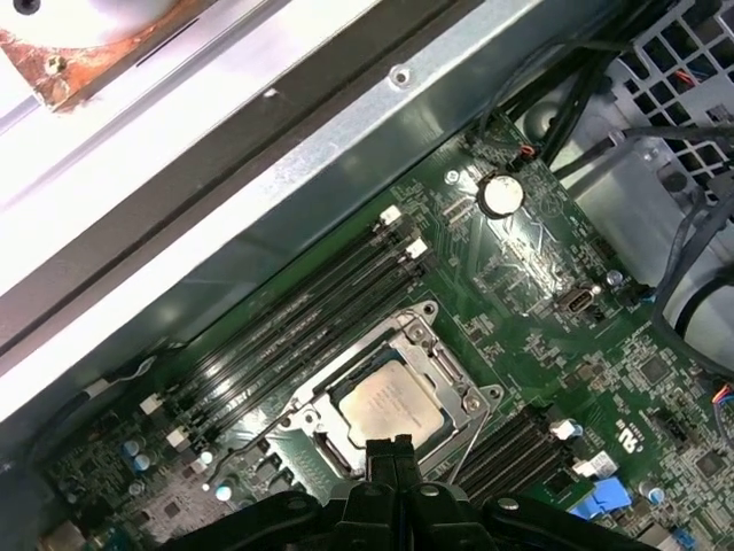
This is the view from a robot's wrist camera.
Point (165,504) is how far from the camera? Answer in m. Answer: 0.233 m
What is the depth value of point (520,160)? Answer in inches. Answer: 9.1 in
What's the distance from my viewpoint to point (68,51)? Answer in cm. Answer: 24.7 cm
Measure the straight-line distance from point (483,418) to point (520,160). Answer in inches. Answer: 5.2 in
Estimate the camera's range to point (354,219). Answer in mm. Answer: 233 mm
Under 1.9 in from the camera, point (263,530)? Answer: No
